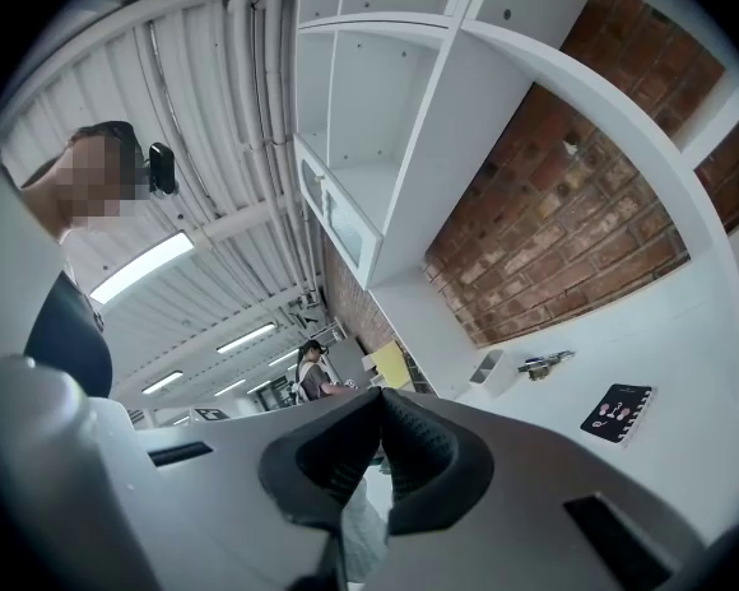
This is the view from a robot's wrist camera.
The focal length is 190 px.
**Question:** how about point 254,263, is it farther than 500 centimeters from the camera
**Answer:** no

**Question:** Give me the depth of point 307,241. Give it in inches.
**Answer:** approx. 87.6 inches

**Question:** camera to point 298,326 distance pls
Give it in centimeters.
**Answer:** approx. 403.6 centimeters

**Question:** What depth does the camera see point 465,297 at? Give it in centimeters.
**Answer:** approx. 71.6 centimeters

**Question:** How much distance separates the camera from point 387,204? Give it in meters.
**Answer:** approx. 0.513 meters

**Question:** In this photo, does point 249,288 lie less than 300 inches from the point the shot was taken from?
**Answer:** yes

